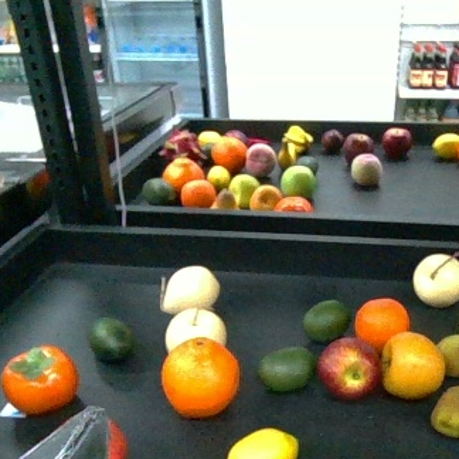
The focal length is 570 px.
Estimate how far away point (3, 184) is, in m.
1.022
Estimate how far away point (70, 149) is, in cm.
98.5
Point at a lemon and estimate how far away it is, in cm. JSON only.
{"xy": [264, 455], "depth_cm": 60.2}
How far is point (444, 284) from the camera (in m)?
0.924
